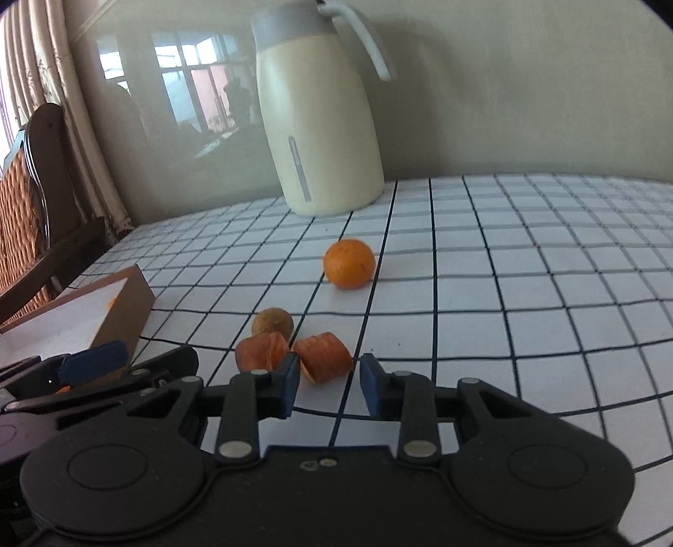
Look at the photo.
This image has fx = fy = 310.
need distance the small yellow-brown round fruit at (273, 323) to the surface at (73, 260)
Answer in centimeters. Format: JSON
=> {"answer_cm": 62.1}
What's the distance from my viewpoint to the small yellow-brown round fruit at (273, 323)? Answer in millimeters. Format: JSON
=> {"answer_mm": 194}
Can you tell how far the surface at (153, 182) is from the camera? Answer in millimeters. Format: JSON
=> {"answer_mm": 574}
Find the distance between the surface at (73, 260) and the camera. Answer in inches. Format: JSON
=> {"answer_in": 20.3}
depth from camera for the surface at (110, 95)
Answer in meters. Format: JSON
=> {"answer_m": 0.464}
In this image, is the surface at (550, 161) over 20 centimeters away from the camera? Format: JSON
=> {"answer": true}
